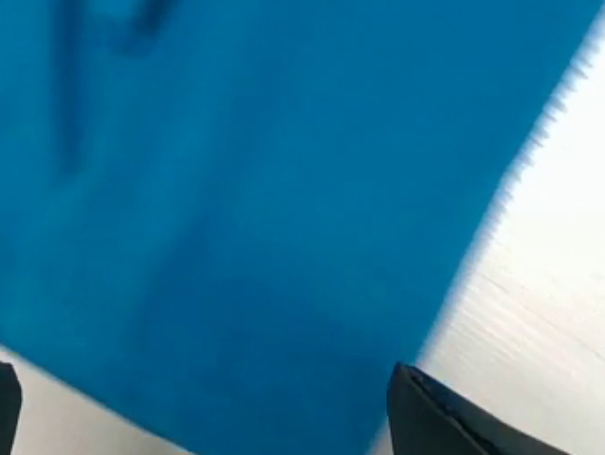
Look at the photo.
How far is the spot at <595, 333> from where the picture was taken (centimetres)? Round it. about 20 centimetres
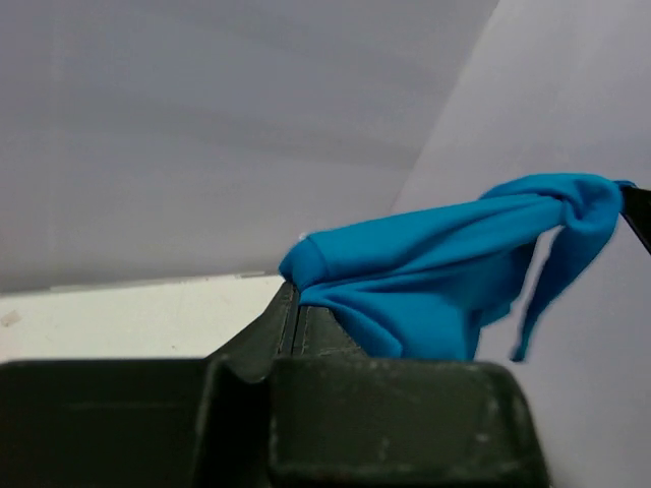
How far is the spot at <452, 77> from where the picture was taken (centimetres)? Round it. about 96 centimetres
